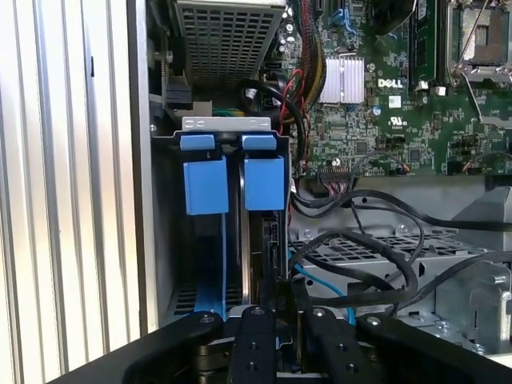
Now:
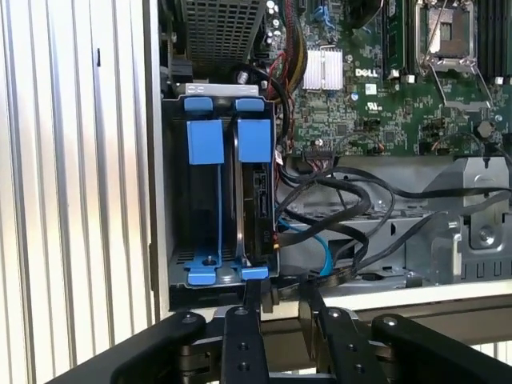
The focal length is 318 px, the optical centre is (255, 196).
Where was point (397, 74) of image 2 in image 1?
[425, 86]
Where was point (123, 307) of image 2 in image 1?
[119, 341]
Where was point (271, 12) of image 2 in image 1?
[284, 16]
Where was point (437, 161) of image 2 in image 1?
[467, 180]
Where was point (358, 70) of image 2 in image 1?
[380, 81]
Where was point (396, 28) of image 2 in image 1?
[426, 33]
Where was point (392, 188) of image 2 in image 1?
[417, 213]
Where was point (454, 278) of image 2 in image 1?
[500, 343]
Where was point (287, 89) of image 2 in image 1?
[302, 108]
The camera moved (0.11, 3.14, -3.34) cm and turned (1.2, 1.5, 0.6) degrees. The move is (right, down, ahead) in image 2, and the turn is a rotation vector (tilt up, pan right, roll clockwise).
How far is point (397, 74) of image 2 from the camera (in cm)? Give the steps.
Match in image 1: (425, 86)
Lens distortion: small
With the camera's turn undone = (425, 86) rotated by (-1.2, -1.5, -0.6) degrees = (412, 93)
Shift in y = 93 − 74 = 19 px
Pixels from centre = 93 − 196 = -103 px
Depth = (focal length × move down − pixels from centre × move ahead) ÷ shift = (318 × 3.14 − (-103) × (-3.34)) ÷ 19 = (998.52 − 344.02) ÷ 19 = 654.5 ÷ 19 = 34.4 cm
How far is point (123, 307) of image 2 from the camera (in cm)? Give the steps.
Match in image 1: (119, 341)
Lens distortion: small
With the camera's turn undone = (119, 341) rotated by (-1.2, -1.5, -0.6) degrees = (109, 352)
Shift in y = 352 − 307 = 45 px
Pixels from centre = 352 − 196 = 156 px
Depth = (focal length × move down − pixels from centre × move ahead) ÷ shift = (318 × 3.14 − 156 × (-3.34)) ÷ 45 = (998.52 − (-521.04)) ÷ 45 = 1519.56 ÷ 45 = 33.8 cm
